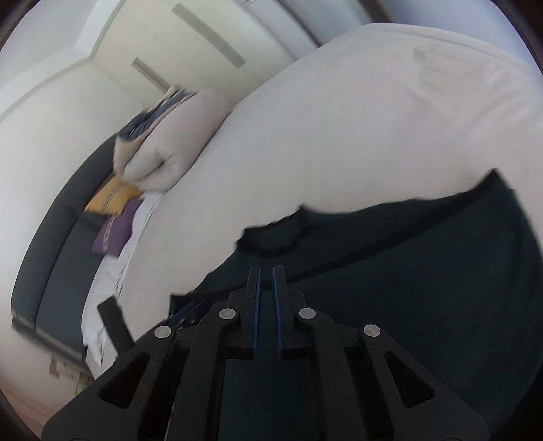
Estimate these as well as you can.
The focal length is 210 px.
The estimated distance from the sweater at pixel 424,271 to the spot at pixel 125,299 is 885 mm.
The range from the camera to the sweater at pixel 424,271 is 128 mm.
The photo places the spot at pixel 142,291 at a depth of 534 mm.
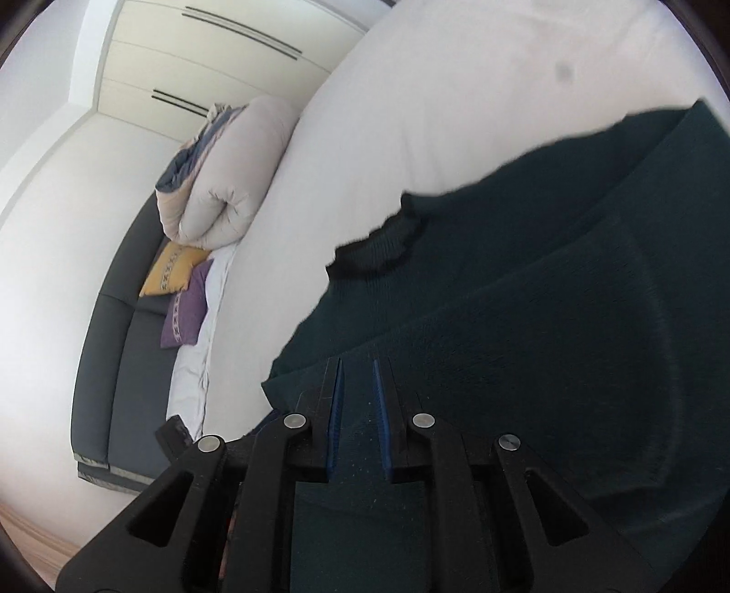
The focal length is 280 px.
The estimated distance from the dark sofa at pixel 119,365 to the spot at pixel 524,111 is 1831 mm.
The range from the camera to the dark sofa at pixel 119,365 is 1124 mm.
The photo places the spot at pixel 333,437 at a depth of 72 mm.
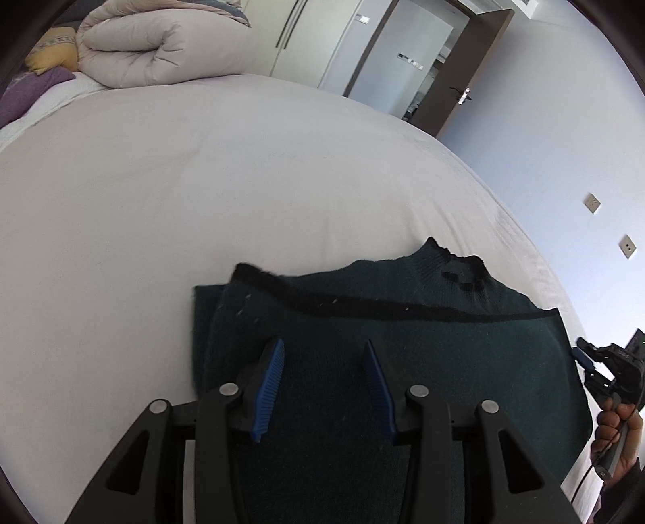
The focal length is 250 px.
The estimated distance from the white bed at pixel 202,194 to the spot at pixel 334,437 is 207 mm.
The range from the camera to the spot at pixel 266,285 is 137 mm.
The photo places the spot at pixel 245,226 at a depth of 184 mm.
